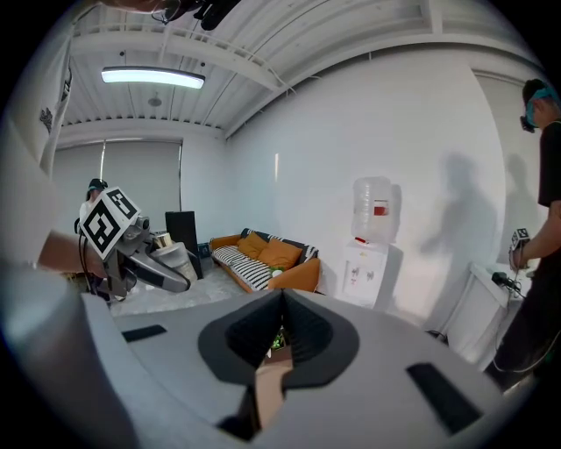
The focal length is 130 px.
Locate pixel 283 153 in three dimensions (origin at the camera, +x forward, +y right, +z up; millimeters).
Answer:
(1696, 15, 978)

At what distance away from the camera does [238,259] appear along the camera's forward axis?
1789mm

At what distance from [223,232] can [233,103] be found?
2.80m

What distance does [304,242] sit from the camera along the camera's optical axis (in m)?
1.61

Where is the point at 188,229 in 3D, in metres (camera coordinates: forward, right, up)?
(1.676, -1.362, -0.077)

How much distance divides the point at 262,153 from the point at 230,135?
1.51 m

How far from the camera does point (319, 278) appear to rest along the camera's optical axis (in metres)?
1.50

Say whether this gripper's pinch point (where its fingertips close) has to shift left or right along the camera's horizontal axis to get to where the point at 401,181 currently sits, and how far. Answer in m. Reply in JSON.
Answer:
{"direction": "right", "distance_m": 0.954}

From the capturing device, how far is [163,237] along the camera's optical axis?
178mm

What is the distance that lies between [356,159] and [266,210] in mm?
1445

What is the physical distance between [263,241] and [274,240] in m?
0.26

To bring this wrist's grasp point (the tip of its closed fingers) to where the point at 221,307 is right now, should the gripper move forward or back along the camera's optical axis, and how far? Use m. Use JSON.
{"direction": "back", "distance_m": 0.039}

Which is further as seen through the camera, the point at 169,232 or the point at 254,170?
the point at 254,170

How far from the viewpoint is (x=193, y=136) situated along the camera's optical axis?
2.35m

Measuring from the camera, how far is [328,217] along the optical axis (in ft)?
4.42

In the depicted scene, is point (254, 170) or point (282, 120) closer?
point (282, 120)

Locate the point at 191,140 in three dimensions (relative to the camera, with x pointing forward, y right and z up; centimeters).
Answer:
(234.9, -204.8, 187.7)

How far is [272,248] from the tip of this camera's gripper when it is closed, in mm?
1648

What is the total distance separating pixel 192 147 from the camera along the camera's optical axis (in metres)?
2.40

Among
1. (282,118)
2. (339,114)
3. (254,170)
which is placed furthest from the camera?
(254,170)

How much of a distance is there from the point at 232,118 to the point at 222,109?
1.287 ft

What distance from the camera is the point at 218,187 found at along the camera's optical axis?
9.624 ft

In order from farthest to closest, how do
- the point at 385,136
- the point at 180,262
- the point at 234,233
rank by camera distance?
the point at 234,233
the point at 385,136
the point at 180,262

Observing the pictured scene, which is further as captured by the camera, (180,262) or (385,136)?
(385,136)

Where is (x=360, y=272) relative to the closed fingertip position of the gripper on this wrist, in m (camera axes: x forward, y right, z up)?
(0.747, 0.577, -0.300)

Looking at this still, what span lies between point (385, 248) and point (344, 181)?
71.1 cm

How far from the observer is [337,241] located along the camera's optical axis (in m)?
1.29
